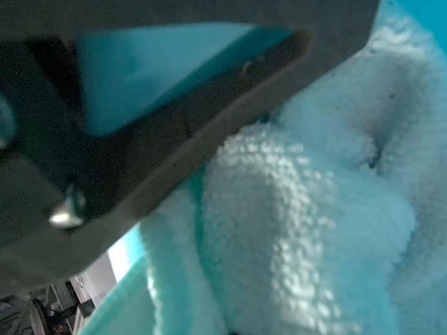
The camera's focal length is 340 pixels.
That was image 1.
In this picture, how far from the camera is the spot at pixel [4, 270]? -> It's about 2.8 in away.
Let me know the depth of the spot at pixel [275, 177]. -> 2.7 in, roughly.
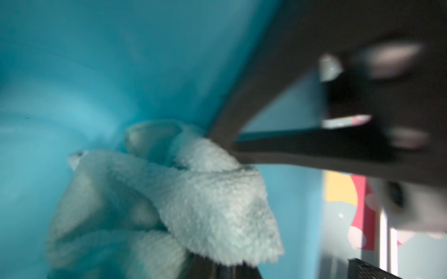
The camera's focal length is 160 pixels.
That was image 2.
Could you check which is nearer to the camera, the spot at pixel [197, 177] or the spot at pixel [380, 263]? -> The spot at pixel [197, 177] is nearer the lens.
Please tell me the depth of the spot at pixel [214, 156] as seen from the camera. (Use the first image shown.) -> It's about 3.0 in away.
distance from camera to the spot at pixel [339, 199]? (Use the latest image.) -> The spot at pixel [339, 199] sits about 20.1 in away.
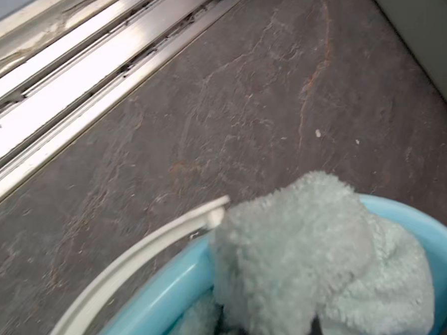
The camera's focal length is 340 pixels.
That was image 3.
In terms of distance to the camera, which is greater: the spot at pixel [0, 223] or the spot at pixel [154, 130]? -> The spot at pixel [154, 130] is further.
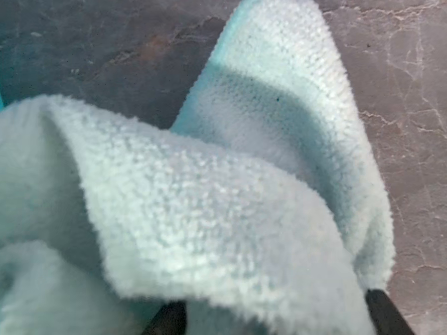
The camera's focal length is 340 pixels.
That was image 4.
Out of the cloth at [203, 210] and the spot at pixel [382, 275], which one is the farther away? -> the spot at pixel [382, 275]
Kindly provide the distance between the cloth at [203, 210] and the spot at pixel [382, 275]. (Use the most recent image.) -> ~2.7 in
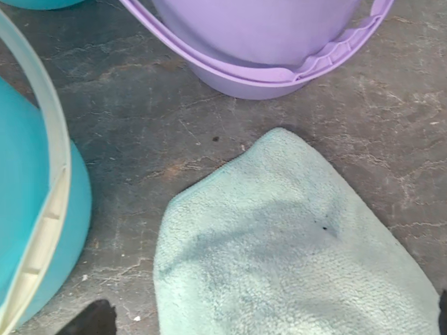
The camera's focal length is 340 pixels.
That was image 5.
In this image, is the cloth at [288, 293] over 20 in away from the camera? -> No.
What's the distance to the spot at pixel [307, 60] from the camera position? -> Roughly 9.3 in.
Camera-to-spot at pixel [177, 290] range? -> Somewhere near 10.8 in.
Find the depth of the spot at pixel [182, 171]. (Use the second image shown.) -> Close to 2.8 in.
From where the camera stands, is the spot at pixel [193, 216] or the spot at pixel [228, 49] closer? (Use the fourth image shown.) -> Going with the spot at pixel [193, 216].
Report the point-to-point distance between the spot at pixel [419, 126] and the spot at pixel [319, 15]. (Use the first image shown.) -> Approximately 1.5 in.
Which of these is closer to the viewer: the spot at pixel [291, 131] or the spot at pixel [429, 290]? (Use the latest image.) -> That's the spot at pixel [429, 290].
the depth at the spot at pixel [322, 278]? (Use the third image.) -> 3.1 in or so.
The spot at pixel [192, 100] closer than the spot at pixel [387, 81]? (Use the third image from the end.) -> Yes.
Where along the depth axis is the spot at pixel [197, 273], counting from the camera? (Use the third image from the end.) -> Estimated at 3.9 in.
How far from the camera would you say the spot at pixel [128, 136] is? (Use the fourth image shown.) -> About 3.3 in.
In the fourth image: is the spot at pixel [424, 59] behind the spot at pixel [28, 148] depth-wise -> Yes.
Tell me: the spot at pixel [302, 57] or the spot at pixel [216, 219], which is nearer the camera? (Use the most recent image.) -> It looks like the spot at pixel [302, 57] is nearer.
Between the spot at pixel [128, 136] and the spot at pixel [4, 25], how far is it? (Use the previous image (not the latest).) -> ~5.2 in
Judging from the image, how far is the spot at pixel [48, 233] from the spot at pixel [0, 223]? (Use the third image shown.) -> They're about 1.1 in apart.
